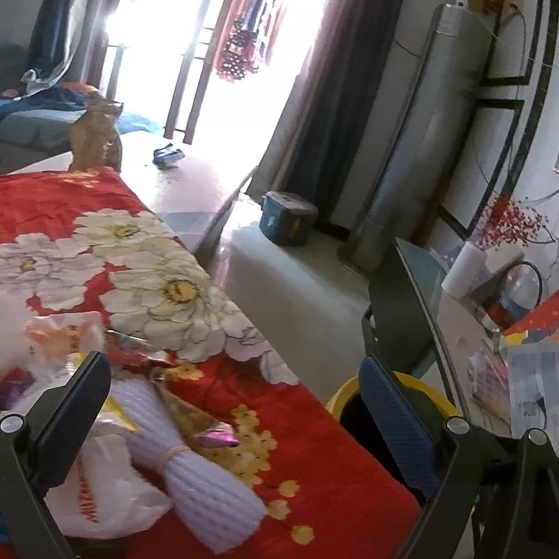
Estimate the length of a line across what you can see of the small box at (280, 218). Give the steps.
True span ≈ 31.5 cm
Edges: (262, 216), (314, 222)
Apparent span = sqrt((314 - 262)^2 + (222 - 216)^2) = 52 px
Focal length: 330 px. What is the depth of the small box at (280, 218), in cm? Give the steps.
Depth = focal length * true span / apparent span = 330 * 31.5 / 52 = 199.9 cm
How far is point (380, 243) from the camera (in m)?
1.809
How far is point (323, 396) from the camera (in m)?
1.045
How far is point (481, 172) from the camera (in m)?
1.284
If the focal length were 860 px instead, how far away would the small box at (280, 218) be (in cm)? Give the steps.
Depth = focal length * true span / apparent span = 860 * 31.5 / 52 = 521.0 cm
